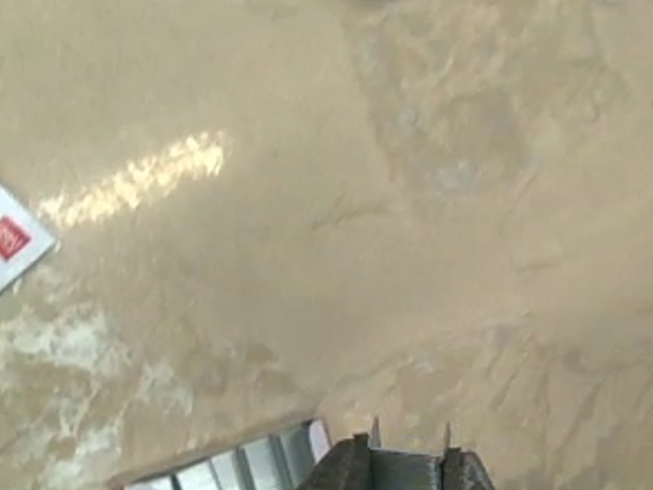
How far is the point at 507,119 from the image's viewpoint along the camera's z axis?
380 mm

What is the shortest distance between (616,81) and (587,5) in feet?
0.127

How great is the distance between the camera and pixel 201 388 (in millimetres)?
300

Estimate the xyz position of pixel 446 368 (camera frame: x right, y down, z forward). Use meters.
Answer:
(0.048, 0.050, 0.343)

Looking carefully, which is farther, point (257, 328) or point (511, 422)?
point (511, 422)

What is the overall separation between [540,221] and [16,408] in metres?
0.223

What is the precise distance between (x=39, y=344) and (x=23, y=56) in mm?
91

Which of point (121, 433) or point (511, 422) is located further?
point (511, 422)

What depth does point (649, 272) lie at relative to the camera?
403mm

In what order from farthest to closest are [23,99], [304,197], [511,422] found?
[511,422], [304,197], [23,99]

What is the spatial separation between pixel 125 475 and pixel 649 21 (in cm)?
33.2

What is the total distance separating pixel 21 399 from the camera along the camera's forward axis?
0.275 meters

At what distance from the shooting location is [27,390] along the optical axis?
27.7 cm

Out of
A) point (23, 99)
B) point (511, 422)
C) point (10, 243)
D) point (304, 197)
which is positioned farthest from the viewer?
point (511, 422)

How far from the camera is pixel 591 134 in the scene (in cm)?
40.1

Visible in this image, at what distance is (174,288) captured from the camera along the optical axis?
0.303 meters

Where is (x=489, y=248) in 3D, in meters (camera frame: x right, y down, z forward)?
(0.069, 0.002, 0.363)

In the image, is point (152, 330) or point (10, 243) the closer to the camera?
point (10, 243)

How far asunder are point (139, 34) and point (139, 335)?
0.337ft

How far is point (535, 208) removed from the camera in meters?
0.378

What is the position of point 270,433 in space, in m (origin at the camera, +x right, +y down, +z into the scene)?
(-0.019, 0.066, 0.307)

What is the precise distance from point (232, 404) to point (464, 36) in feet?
0.612

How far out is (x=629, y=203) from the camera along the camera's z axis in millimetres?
405
